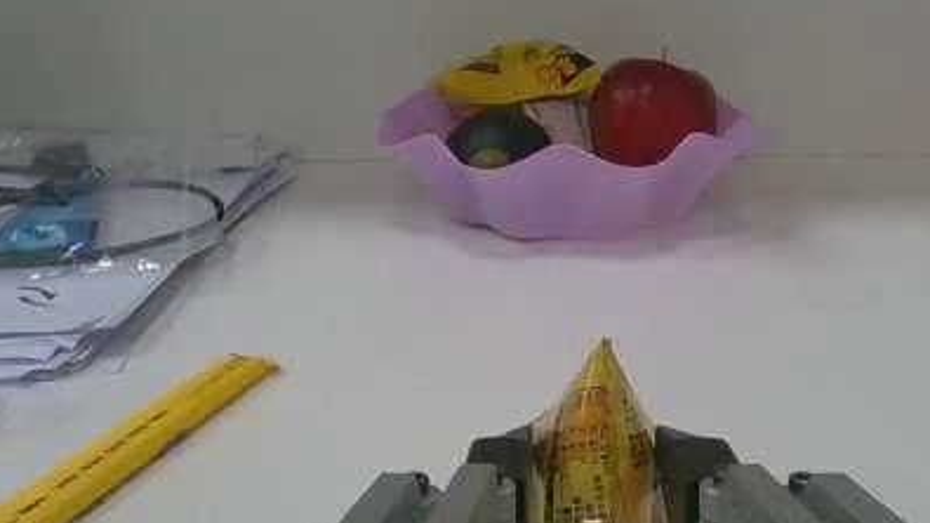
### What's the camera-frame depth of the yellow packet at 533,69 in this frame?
54.2 cm

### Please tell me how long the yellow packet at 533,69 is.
9.3 cm

